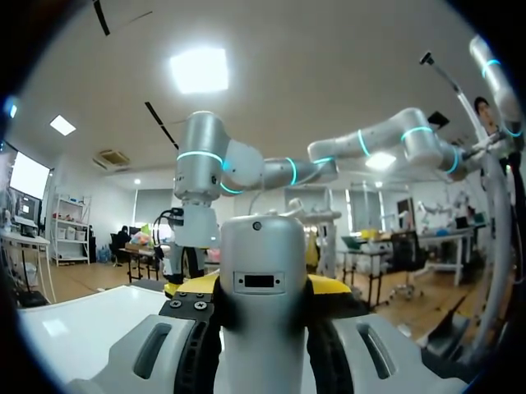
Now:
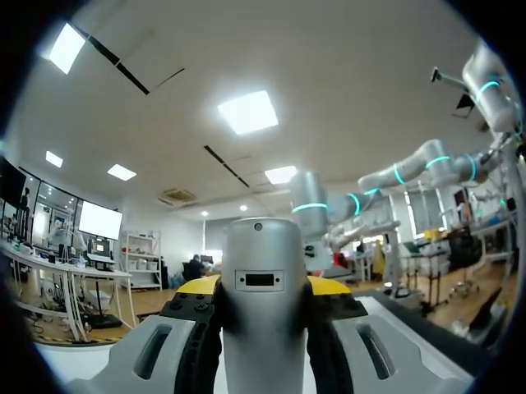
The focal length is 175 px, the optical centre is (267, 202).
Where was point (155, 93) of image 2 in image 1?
[115, 36]
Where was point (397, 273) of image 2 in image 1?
[332, 267]
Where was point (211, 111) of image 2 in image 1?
[162, 62]
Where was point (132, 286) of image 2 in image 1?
[61, 258]
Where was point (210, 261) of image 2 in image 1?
[138, 234]
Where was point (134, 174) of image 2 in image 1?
[73, 128]
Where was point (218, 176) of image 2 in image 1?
[154, 140]
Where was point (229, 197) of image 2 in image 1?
[163, 165]
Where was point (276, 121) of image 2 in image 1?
[226, 84]
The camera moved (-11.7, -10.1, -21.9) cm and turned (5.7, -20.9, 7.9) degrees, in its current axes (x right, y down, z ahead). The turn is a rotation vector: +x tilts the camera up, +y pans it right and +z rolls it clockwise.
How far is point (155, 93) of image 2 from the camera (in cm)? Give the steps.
In image 1: (115, 36)
Lens distortion: too large to triangulate
Depth ≈ 141.0 cm
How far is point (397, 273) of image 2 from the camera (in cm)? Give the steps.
In image 1: (332, 267)
Lens distortion: too large to triangulate
Depth ≈ 166.0 cm
